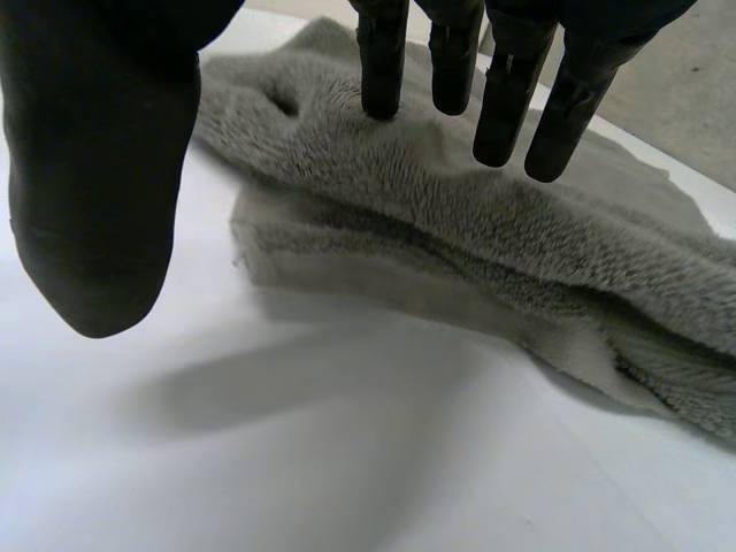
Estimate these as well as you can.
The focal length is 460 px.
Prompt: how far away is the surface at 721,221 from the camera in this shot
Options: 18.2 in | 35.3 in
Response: 18.2 in

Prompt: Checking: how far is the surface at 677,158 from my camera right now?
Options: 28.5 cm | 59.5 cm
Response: 59.5 cm

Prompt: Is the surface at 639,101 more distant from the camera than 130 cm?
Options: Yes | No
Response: No

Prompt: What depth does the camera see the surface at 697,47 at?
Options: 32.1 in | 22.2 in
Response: 22.2 in

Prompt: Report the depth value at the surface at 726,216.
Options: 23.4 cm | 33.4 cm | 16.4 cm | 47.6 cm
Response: 47.6 cm

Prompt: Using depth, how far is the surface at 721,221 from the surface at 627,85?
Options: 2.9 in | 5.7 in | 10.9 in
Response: 10.9 in

